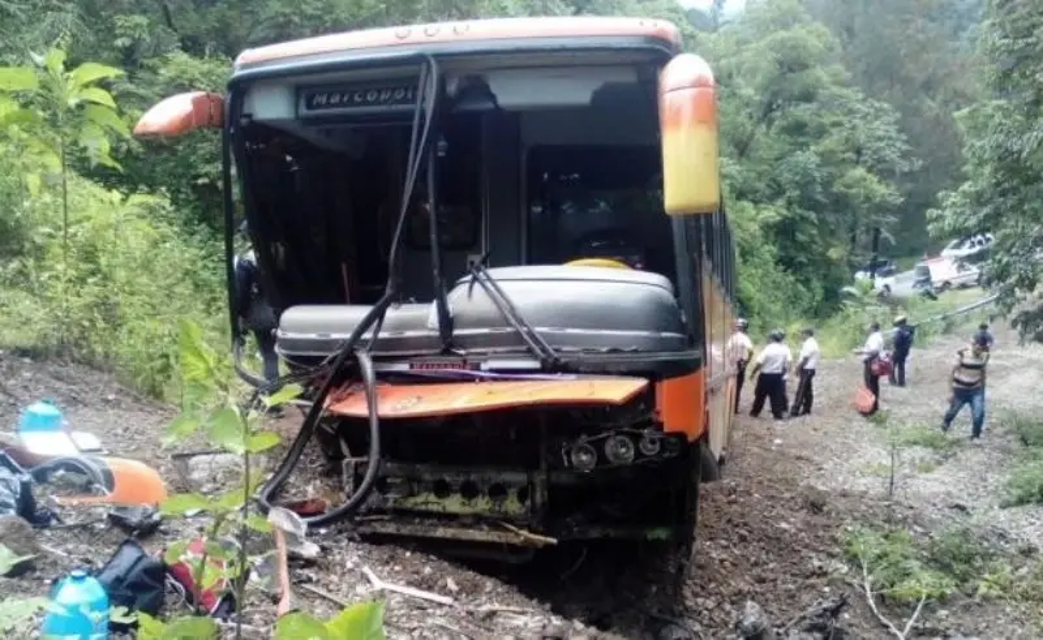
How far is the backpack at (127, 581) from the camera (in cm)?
325.0
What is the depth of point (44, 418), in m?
4.754
